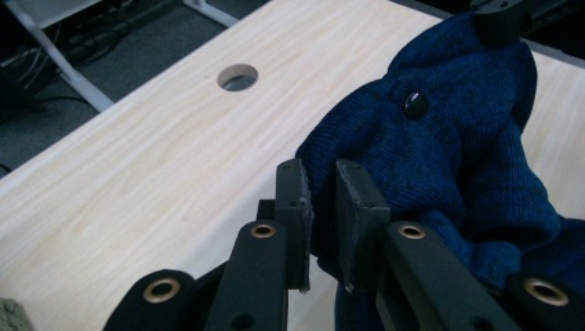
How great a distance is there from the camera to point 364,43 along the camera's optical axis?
0.383m

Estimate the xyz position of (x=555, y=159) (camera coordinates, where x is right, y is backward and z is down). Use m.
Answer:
(0.247, -0.279, -0.006)

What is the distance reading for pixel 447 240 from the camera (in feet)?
0.310

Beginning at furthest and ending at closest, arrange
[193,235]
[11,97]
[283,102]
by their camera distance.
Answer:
[11,97], [283,102], [193,235]

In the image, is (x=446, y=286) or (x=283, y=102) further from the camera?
(x=283, y=102)

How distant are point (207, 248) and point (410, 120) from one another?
198 millimetres

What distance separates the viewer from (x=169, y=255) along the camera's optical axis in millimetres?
248

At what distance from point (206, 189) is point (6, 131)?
1.589 meters

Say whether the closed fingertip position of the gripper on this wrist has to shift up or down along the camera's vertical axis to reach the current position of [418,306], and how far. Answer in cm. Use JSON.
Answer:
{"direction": "down", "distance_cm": 1.7}

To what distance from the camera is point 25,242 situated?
26.3 cm

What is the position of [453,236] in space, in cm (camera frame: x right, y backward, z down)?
(5.1, -9.5, 2.3)

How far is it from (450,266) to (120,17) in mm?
2195

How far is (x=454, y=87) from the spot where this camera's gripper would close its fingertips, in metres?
0.075

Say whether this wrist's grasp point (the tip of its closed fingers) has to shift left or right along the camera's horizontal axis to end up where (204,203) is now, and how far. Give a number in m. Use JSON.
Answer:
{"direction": "left", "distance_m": 0.090}

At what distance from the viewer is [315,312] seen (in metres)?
0.218

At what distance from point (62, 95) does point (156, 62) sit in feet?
1.516

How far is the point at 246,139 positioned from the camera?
30.9 cm

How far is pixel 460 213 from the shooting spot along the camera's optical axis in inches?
4.09

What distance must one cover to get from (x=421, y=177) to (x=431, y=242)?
3.7 centimetres

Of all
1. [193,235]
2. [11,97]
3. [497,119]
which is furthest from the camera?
[11,97]

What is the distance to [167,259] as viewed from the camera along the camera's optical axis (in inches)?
9.69

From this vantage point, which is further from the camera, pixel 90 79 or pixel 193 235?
pixel 90 79

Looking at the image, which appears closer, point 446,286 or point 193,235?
point 446,286

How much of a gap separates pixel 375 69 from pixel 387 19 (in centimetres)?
10.5

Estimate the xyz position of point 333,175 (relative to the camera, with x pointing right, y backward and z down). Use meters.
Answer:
(0.013, -0.095, 0.003)

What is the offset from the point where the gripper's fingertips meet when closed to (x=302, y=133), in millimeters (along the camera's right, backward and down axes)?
(1, -196, -41)

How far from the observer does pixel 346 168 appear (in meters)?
0.090
